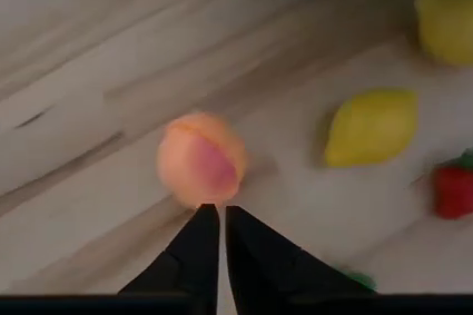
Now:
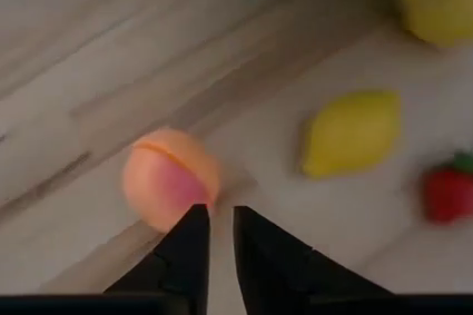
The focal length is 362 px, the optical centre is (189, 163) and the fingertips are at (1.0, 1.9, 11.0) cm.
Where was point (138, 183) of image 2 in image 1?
[172, 160]
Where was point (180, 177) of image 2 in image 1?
[212, 157]
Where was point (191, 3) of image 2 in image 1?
out of view
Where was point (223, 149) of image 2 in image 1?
[250, 135]
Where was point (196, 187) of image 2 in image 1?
[225, 167]
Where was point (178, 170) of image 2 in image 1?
[211, 151]
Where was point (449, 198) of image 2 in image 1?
[455, 195]
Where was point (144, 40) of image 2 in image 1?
[179, 29]
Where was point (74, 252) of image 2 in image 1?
[106, 222]
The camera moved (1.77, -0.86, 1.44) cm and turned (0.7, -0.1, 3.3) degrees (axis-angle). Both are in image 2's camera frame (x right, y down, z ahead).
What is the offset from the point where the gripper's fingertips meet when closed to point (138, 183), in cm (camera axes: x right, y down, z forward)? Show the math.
Match in image 1: (172, 160)
Lens distortion: small
With the camera's turn undone = (172, 160) rotated by (-0.7, 0.1, -3.3) degrees = (173, 165)
Disparity in x = 173 - 138 = 35 px
Pixels from centre = 173 - 189 = -16 px
Depth = (focal length · move right - pixels from centre · move ahead) / disparity = (362 · 1.77 - (-16) · 1.44) / 35 = (640.74 - (-23.04)) / 35 = 663.78 / 35 = 19.0 cm
Right of the camera = (x - centre x) · depth / focal length = (138 - 189) · 19.0 / 362 = -2.7 cm
Down from the camera = (y - centre y) · depth / focal length = (183 - 163) · 19.0 / 362 = 1.0 cm
Offset = (right, down, depth) - fingertips = (-2.7, 1.0, 19.0) - (1.0, 1.9, 11.0) = (-3.7, -0.9, 8.0) cm
Between the fingers? no
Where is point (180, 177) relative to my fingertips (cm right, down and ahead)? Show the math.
Match in image 1: (212, 157)
Lens distortion: small
With the camera's turn undone = (212, 157) rotated by (-0.7, 0.1, -3.3) degrees = (212, 160)
Disparity in x = 212 - 180 = 32 px
Pixels from centre = 212 - 189 = 23 px
Depth = (focal length · move right - pixels from centre · move ahead) / disparity = (362 · 1.77 - 23 · 1.44) / 32 = (640.74 - 33.12) / 32 = 607.62 / 32 = 19.0 cm
Right of the camera = (x - centre x) · depth / focal length = (180 - 189) · 19.0 / 362 = -0.5 cm
Down from the camera = (y - centre y) · depth / focal length = (177 - 163) · 19.0 / 362 = 0.7 cm
Offset = (right, down, depth) - fingertips = (-0.5, 0.7, 19.0) - (1.0, 1.9, 11.0) = (-1.5, -1.2, 8.0) cm
Between the fingers? no
